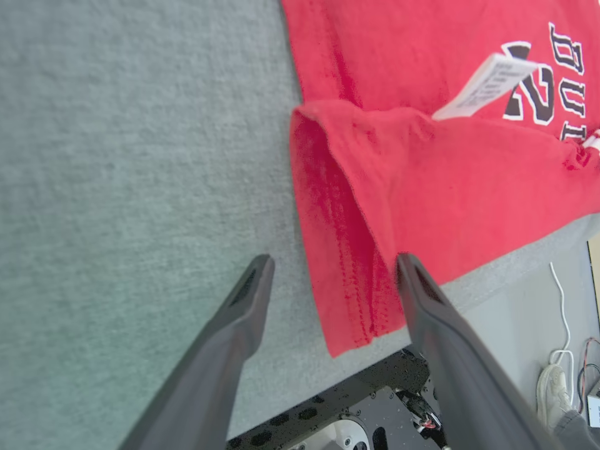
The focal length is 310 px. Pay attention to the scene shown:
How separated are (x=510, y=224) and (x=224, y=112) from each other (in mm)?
174

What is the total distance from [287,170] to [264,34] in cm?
4.3

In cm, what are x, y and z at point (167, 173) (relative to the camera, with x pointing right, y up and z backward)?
(-3.5, 1.4, -8.6)

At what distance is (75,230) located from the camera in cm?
7.7

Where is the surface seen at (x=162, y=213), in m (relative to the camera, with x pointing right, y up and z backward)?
(-0.036, 0.003, -0.086)

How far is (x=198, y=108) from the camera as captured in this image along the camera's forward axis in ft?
0.291

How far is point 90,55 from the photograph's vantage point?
7.7 cm

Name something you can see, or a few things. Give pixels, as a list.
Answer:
- white care label [484,87]

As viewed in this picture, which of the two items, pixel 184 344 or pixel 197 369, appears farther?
pixel 184 344

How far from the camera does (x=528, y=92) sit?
17.2 cm

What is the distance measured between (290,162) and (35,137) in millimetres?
64

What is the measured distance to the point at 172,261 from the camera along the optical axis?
0.288 ft

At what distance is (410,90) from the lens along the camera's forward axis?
0.399 feet

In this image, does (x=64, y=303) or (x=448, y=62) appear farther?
(x=448, y=62)

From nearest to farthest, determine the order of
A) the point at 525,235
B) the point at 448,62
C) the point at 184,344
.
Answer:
the point at 184,344 → the point at 448,62 → the point at 525,235

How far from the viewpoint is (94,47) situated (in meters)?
0.077

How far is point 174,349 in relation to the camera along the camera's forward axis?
3.55 inches

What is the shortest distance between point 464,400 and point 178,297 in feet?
0.244
